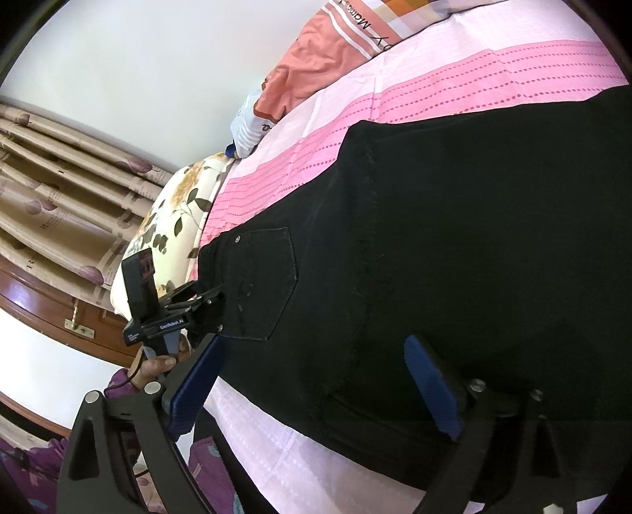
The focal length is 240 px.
Input: Which is closer to the camera if you compare the pants near <454, 237> and the point at <116, 187>?
Output: pants near <454, 237>
Input: Could you tell me how far apart the floral pillow near <174, 214> and the point at <250, 223> really are in centimeters? Number only.
Output: 50.6
Input: From this vantage point, how far off is the floral pillow near <174, 214> in centimeters? Number only.
Output: 63.8
Input: The point at <177, 248> farther than the point at <383, 252> by in centimeters? Number only.
Output: 45.6
Input: is the point at <149, 394> further away than 3.4 centimeters from cam
True or false?
Output: true
Input: What is the distance between the camera and the back pocket near <265, 285> in centimeters? Number only.
Output: 22.7
Input: Which one is less deep in the scene, the point at <136, 248> or the point at <250, 223>?
Output: point at <250, 223>
